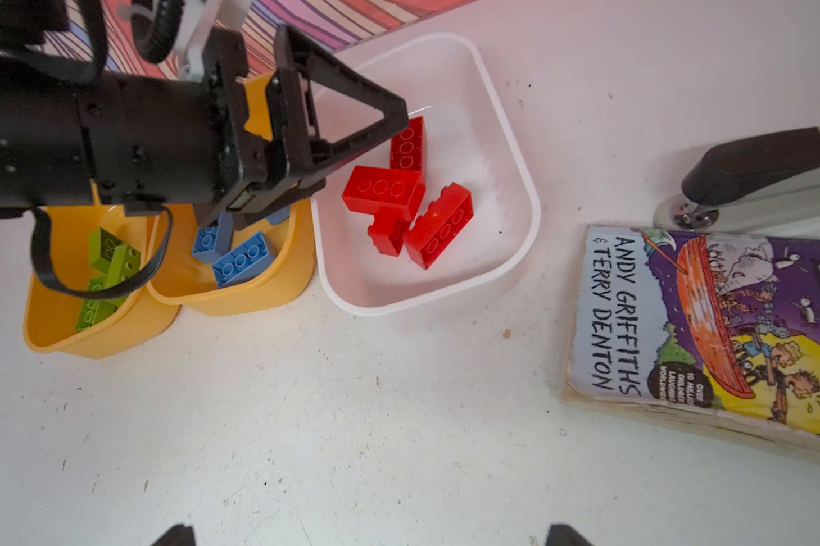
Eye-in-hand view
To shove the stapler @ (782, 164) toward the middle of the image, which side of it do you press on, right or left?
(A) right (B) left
A
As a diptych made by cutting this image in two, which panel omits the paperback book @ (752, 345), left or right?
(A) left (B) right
A
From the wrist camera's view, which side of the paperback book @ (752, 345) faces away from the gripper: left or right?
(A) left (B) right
B
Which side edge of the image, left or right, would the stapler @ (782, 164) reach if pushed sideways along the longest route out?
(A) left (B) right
A
